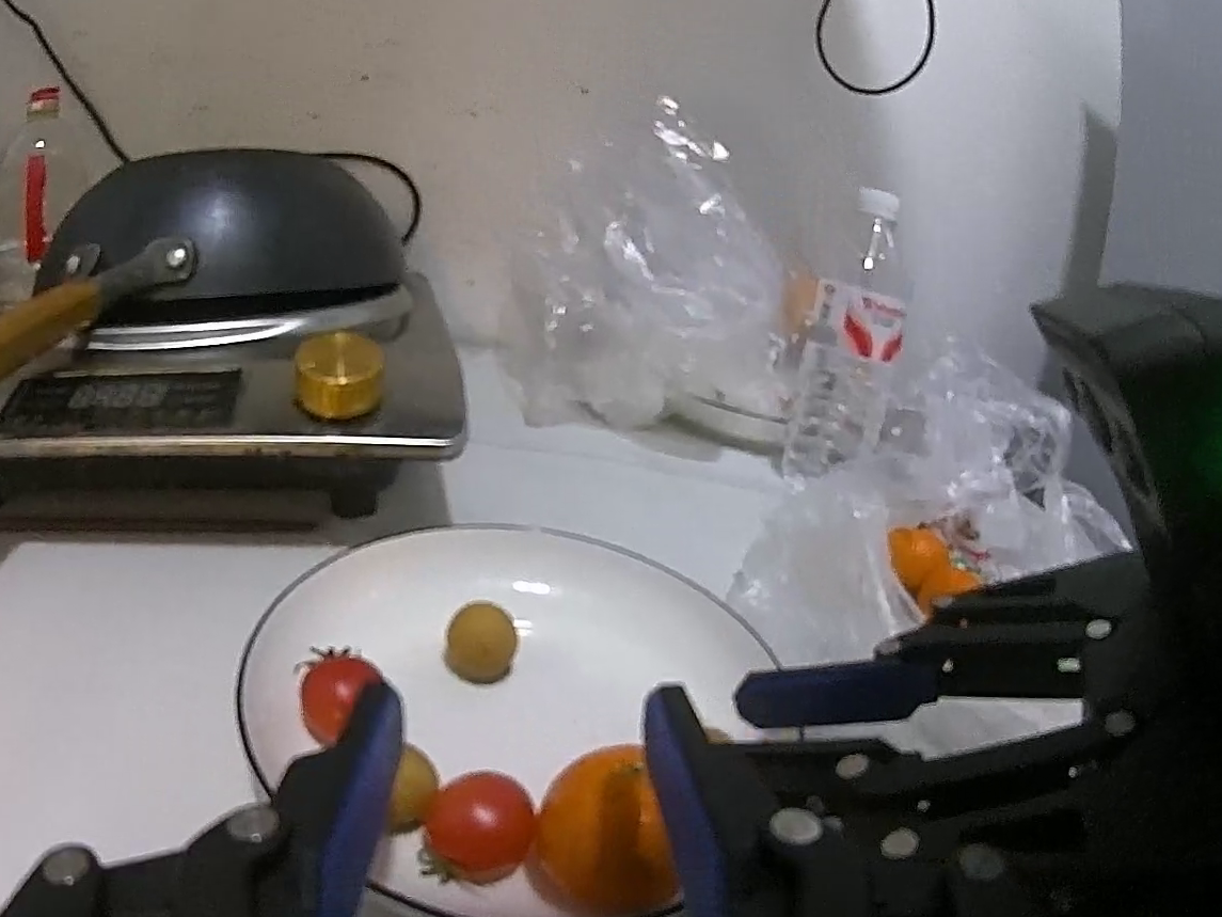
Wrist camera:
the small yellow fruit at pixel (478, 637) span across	24 mm
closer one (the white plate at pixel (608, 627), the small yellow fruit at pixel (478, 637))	the small yellow fruit
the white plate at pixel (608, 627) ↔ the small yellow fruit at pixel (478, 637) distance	63 mm
